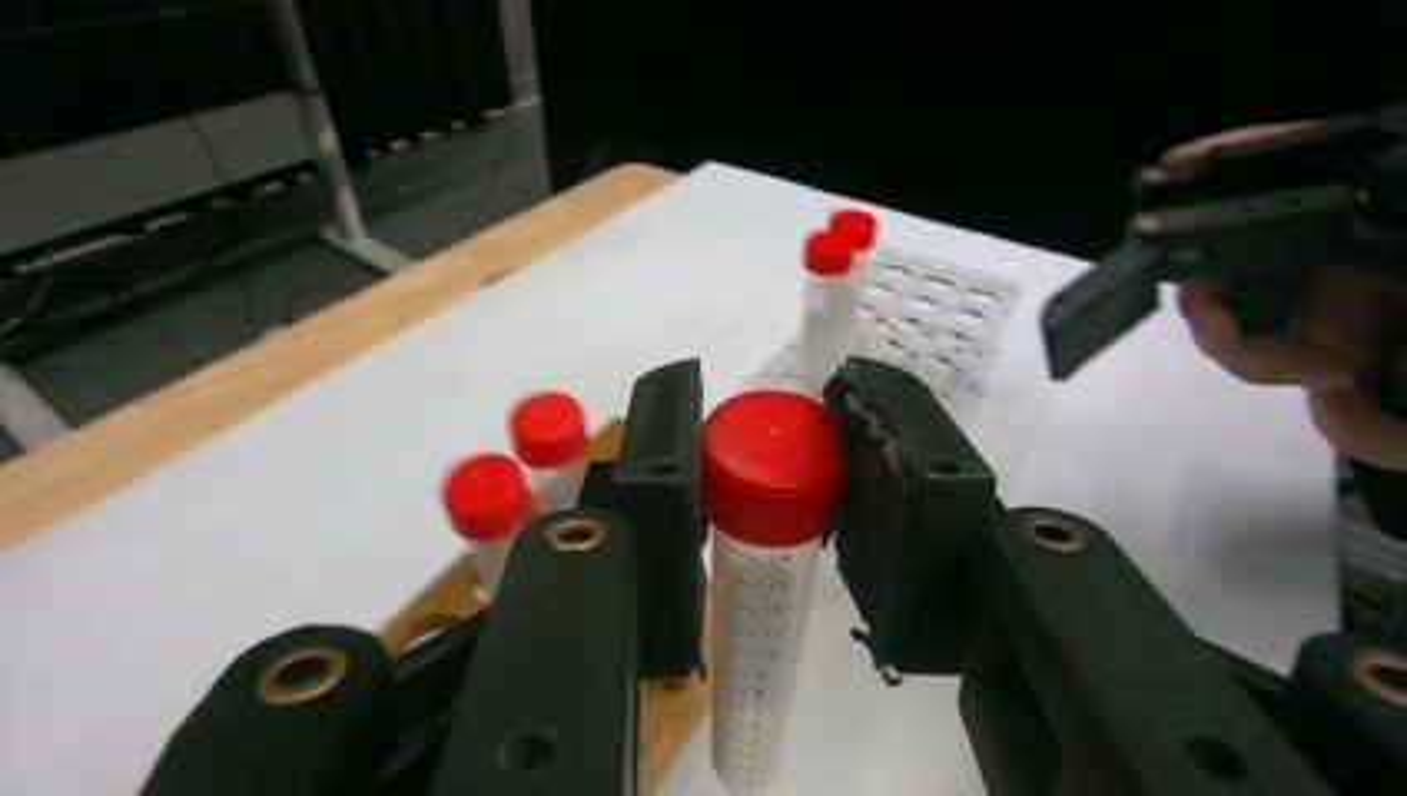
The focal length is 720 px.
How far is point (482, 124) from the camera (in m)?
2.52
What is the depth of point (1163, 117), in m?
0.80
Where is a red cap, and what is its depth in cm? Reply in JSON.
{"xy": [774, 469], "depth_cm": 8.9}
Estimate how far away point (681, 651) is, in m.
0.08
